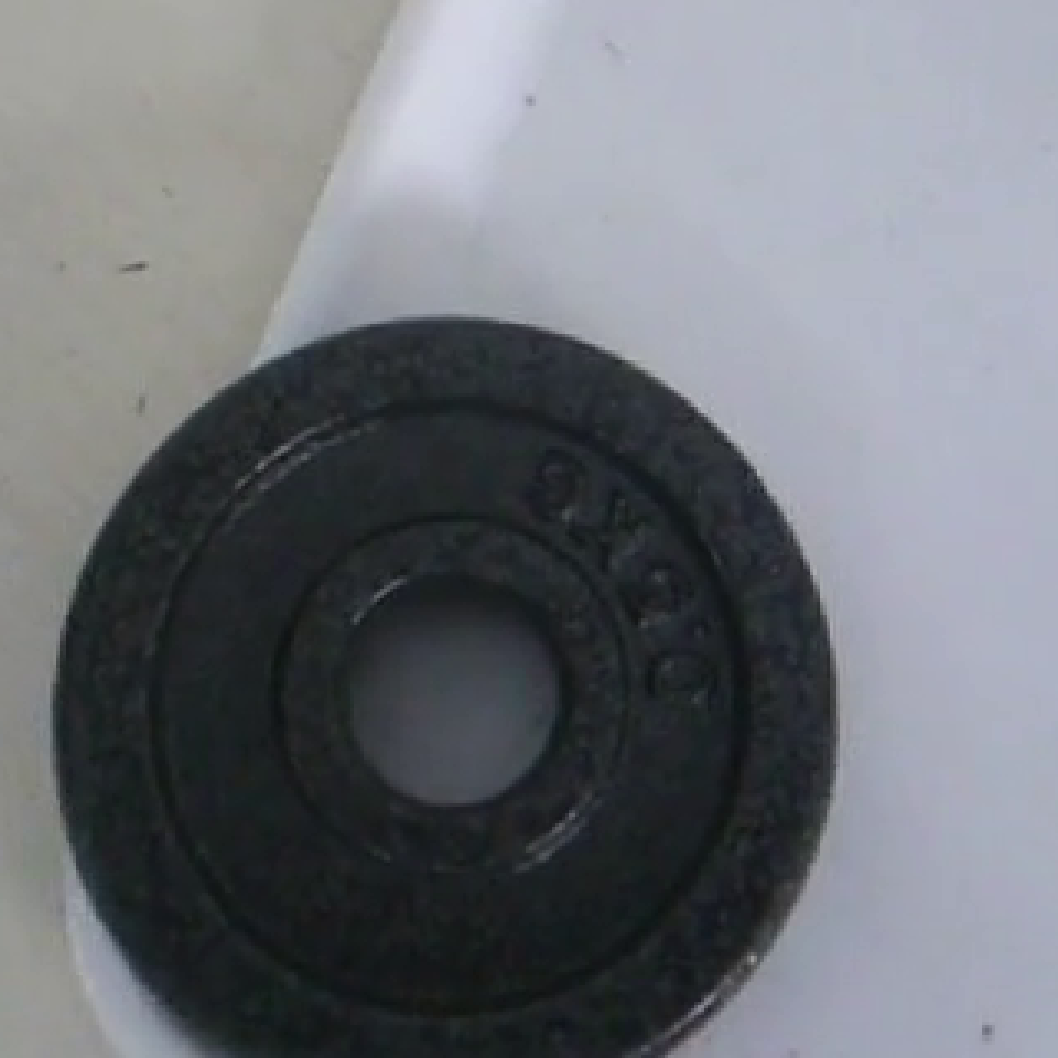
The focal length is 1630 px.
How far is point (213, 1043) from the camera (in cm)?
18.8
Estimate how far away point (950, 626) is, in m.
0.206
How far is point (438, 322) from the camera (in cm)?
19.9
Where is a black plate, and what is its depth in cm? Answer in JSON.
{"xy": [206, 758], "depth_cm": 18.7}
